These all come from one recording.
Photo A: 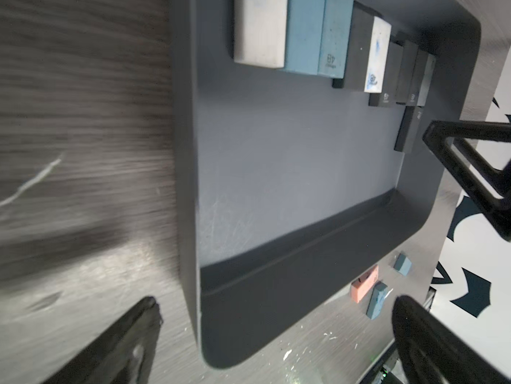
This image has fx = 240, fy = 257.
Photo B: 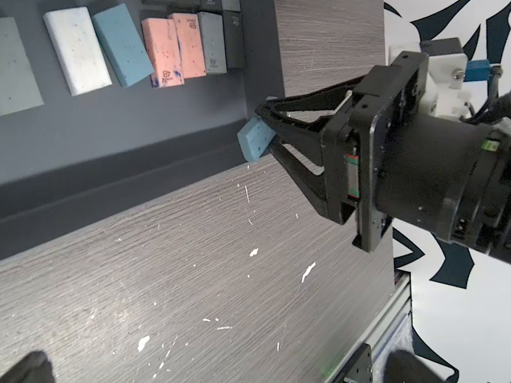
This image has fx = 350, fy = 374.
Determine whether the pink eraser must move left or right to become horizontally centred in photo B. Right.
